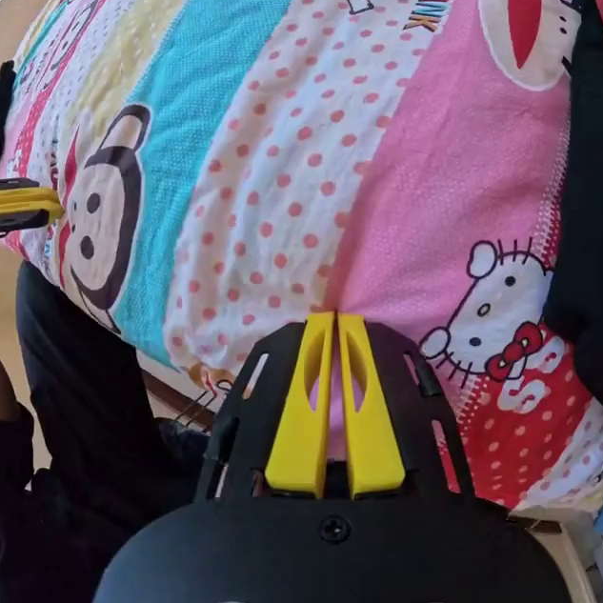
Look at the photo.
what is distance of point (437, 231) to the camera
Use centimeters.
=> 15.3 cm.
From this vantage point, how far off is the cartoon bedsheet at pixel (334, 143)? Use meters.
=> 0.172 m.
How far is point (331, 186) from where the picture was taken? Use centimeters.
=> 17.7 cm.
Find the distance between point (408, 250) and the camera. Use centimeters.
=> 16.3 cm.
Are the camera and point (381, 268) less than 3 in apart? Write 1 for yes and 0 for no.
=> 0
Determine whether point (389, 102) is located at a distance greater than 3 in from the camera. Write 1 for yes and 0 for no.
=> 1
